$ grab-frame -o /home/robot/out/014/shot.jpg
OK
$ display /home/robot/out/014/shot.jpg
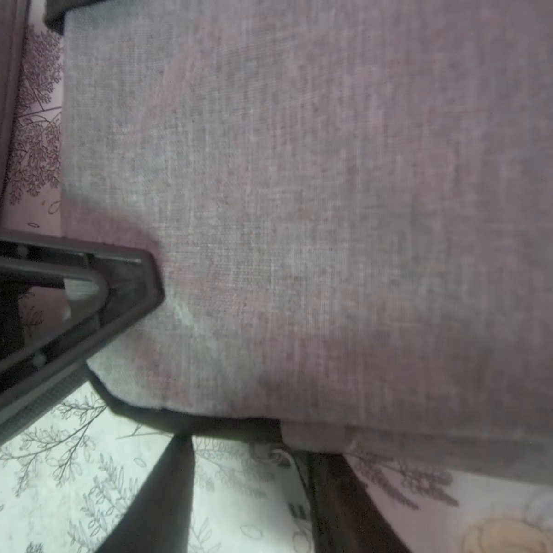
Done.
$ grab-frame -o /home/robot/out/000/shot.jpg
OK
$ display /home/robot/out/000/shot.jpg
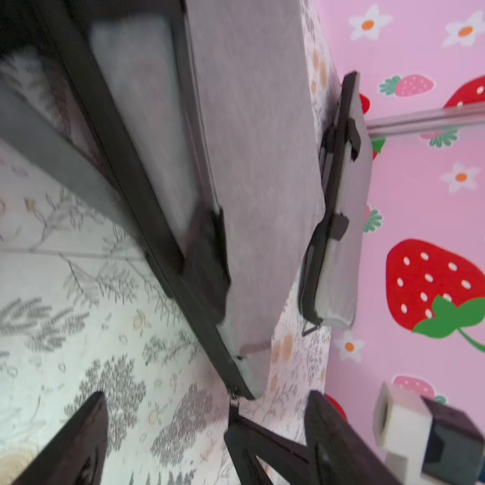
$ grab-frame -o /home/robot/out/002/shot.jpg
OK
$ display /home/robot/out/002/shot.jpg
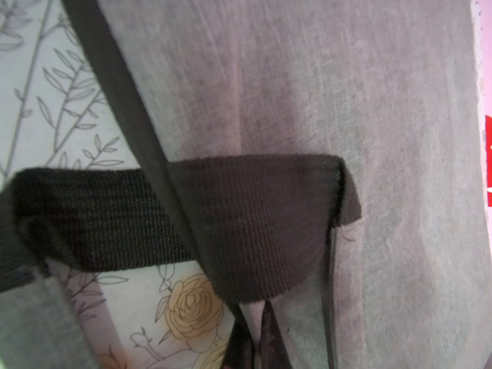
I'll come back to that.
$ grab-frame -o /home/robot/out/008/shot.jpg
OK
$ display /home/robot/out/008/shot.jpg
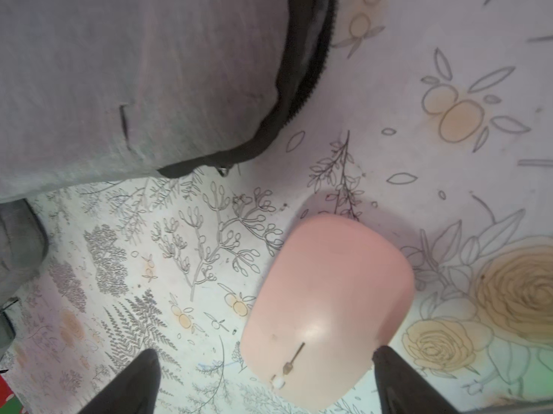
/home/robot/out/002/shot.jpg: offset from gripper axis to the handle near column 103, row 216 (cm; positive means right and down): -5.3, -4.8
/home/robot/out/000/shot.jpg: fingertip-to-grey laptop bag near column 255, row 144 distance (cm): 17.8
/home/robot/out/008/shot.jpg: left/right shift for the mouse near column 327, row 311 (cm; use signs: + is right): 2.5
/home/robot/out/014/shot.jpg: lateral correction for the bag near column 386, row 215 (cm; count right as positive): 3.1
